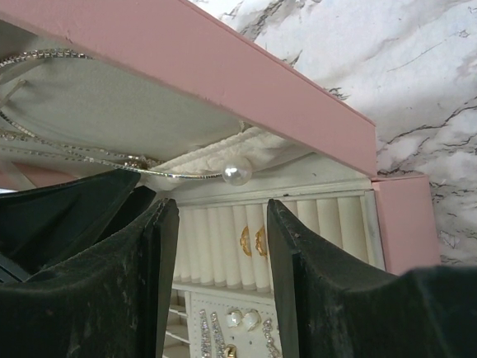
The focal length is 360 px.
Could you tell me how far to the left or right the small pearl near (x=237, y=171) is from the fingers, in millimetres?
right by 7 mm
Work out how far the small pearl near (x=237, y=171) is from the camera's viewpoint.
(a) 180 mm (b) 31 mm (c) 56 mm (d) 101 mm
a
